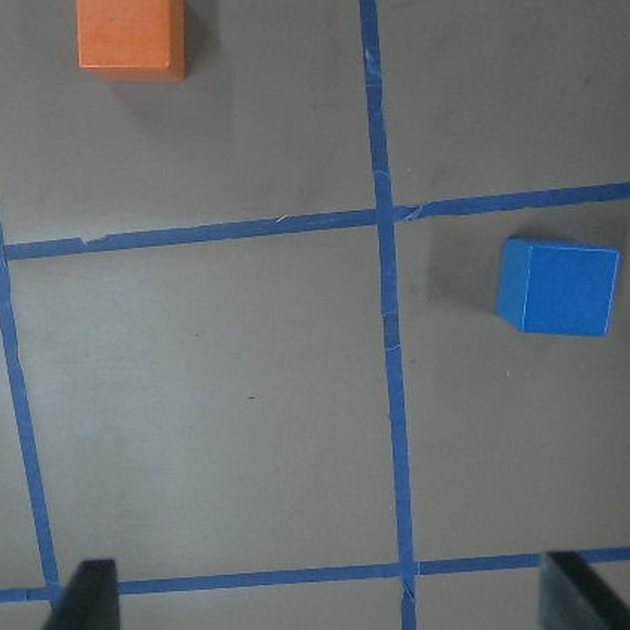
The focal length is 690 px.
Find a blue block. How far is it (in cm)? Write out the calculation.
Position in the image: (557, 284)
Endpoints: (500, 281), (612, 294)
Size in pixels = sqrt((612 - 500)^2 + (294 - 281)^2) = 113 px
Real size: about 6.4 cm
Distance = focal length * real size / size in pixels = 690 * 6.4 / 113 = 39.1 cm
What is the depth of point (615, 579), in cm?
46.5
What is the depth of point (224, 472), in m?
0.46
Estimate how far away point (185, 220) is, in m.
0.43
